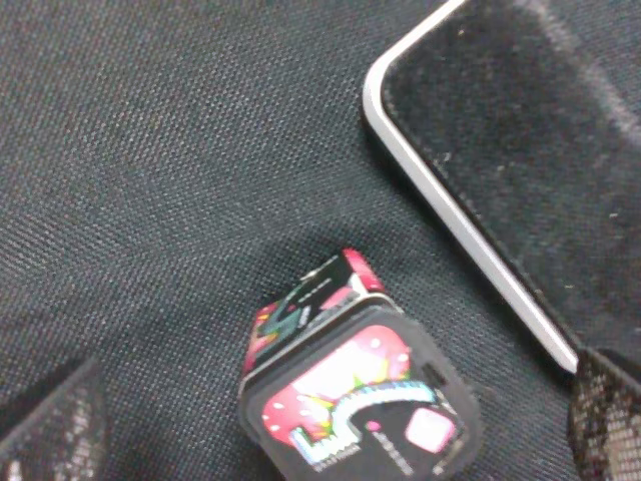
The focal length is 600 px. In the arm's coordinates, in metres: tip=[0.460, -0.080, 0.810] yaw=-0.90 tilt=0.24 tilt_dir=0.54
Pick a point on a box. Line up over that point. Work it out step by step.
Box: pixel (356, 396)
Where the gripper would land: (339, 387)
Offset right in the picture ≈ 0.004 m
Offset up in the picture ≈ -0.002 m
Picture right, in the arm's axes = (cos(yaw), sin(yaw)) = (cos(-0.90), sin(-0.90)) = (0.622, -0.783)
Picture up, in the arm's axes = (-sin(yaw), cos(yaw)) = (0.783, 0.622)
Move = offset right · picture right + offset up · picture up = 0.004 · (0.622, -0.783) + (-0.002) · (0.783, 0.622) = (0.001, -0.004) m
Target = tip + move = (0.460, -0.080) + (0.001, -0.004) = (0.461, -0.084) m
Distance to move = √(0.001² + (-0.004)²) = 0.004 m
Lined up before the move (within 0.02 m)? 0.004 < 0.02, so yes
